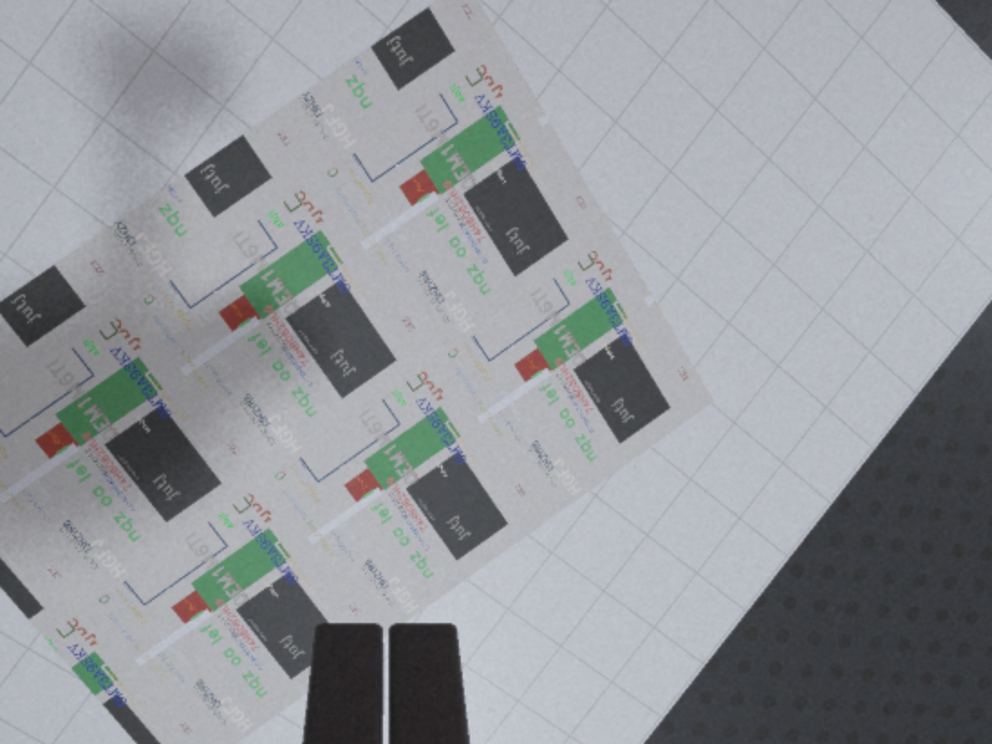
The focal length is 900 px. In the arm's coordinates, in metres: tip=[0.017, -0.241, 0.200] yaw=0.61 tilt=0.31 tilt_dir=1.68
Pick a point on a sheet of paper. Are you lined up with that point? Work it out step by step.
Sheet of paper: pixel (295, 389)
Going straight down, the gripper lands at: (287, 381)
Offset right in the picture ≈ 0.003 m
Offset up in the picture ≈ -0.003 m
Picture right, in the arm's axes = (cos(yaw), sin(yaw)) = (cos(0.61), sin(0.61)) = (0.820, 0.573)
Picture up, in the arm's axes = (-sin(yaw), cos(yaw)) = (-0.573, 0.820)
Move = offset right × picture right + offset up × picture up = 0.003 × (0.820, 0.573) + (-0.003) × (-0.573, 0.820) = (0.004, -0.001) m
Target = tip + move = (0.017, -0.241) + (0.004, -0.001) = (0.021, -0.242) m
Distance to move = √(0.004² + (-0.001)²) = 0.004 m
Lined up (within 0.02 m)? 0.004 < 0.02, so yes
